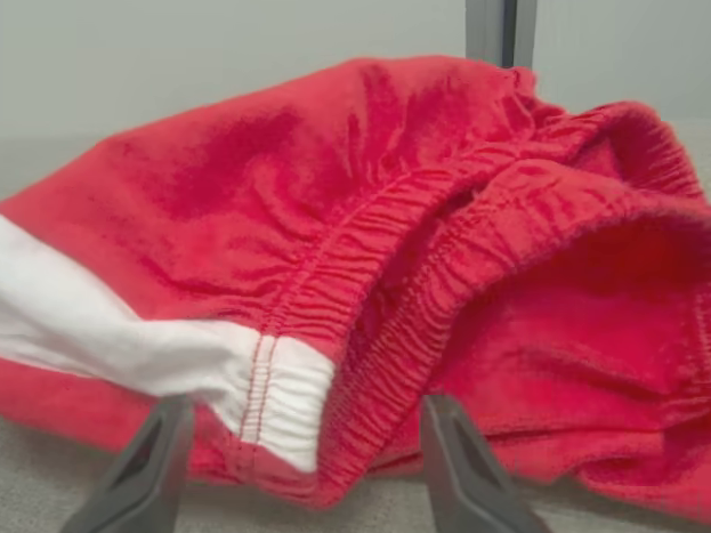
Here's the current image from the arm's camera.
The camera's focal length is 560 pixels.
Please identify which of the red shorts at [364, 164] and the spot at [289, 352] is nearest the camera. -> The nearer one is the spot at [289, 352].
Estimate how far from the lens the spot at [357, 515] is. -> 0.136m, roughly.
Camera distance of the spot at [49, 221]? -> The camera is 0.115m from the spot at [49, 221].
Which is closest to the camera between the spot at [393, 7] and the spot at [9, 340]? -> The spot at [9, 340] sits closer.
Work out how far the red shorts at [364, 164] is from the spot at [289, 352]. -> It comes to 0.053m.
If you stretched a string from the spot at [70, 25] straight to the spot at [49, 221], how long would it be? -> Best guess: 0.764m.
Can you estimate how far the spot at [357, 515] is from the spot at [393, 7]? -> Around 0.589m.
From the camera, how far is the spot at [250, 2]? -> I'd estimate 0.665m.
